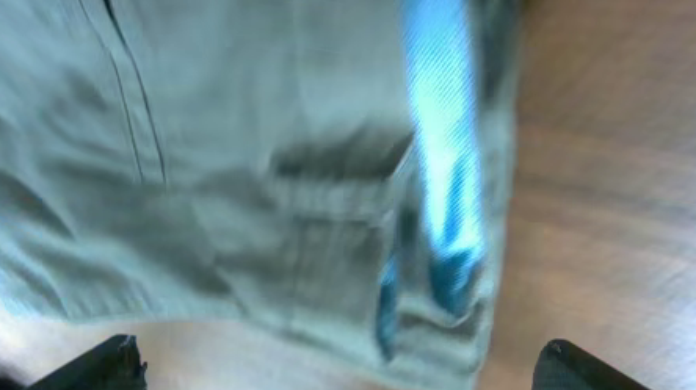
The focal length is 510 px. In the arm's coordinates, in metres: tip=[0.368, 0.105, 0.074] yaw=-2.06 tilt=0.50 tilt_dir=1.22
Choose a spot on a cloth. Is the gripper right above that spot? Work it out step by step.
Cloth: pixel (206, 74)
Spot straight below the gripper: (458, 189)
Gap right in the picture ≈ -0.103 m
Gap up in the picture ≈ 0.017 m
Picture right, in the arm's axes = (cos(yaw), sin(yaw)) = (cos(-2.06), sin(-2.06)) = (-0.470, -0.883)
Picture up, in the arm's axes = (-sin(yaw), cos(yaw)) = (0.883, -0.470)
Move = gap right · picture right + gap up · picture up = -0.103 · (-0.470, -0.883) + 0.017 · (0.883, -0.470) = (0.063, 0.083) m
Goal = tip + move = (0.368, 0.105) + (0.063, 0.083) = (0.431, 0.188) m
Length of the move = √(0.063² + 0.083²) = 0.104 m
Lined up (within 0.02 m)? 0.104 ≥ 0.02, so no
